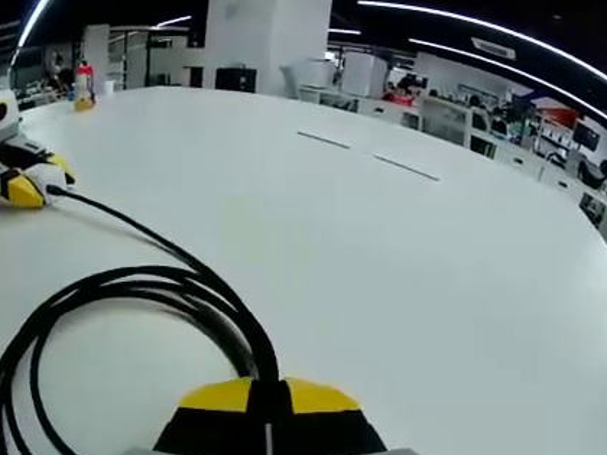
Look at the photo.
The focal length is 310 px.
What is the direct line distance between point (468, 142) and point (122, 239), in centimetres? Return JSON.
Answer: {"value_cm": 209}
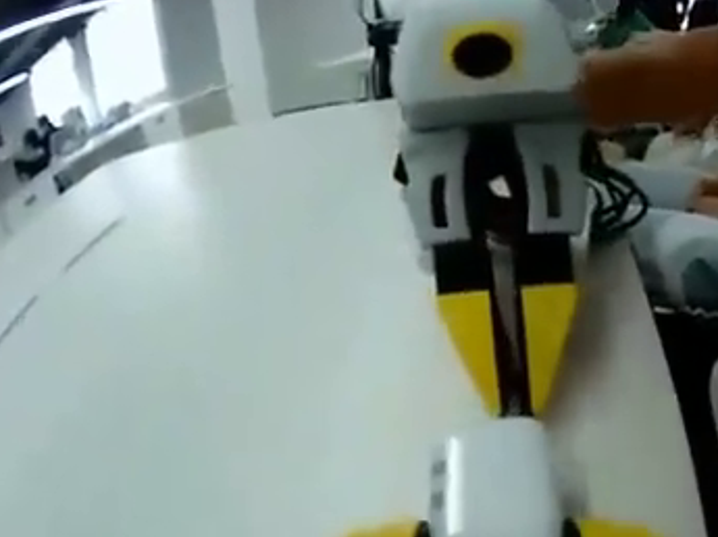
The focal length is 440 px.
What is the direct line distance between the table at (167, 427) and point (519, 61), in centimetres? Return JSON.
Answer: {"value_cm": 23}
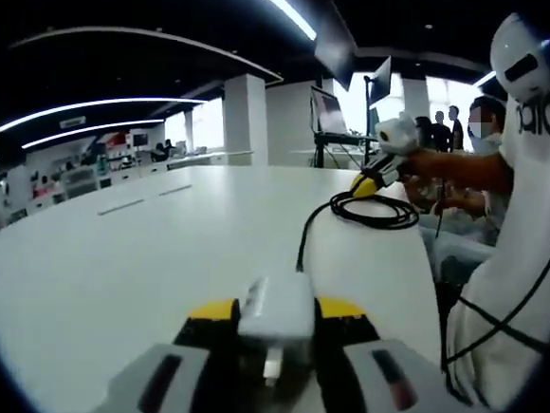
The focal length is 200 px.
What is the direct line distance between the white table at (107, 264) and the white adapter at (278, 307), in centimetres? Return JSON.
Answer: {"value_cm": 21}
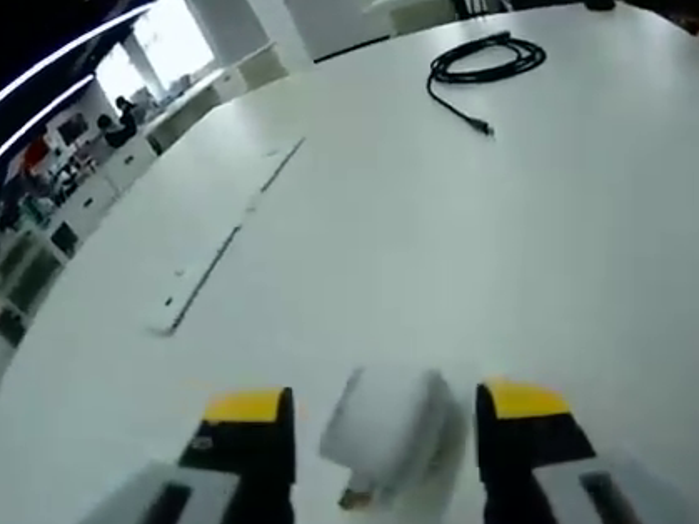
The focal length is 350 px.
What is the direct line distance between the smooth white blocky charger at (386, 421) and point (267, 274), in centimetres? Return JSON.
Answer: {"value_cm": 18}
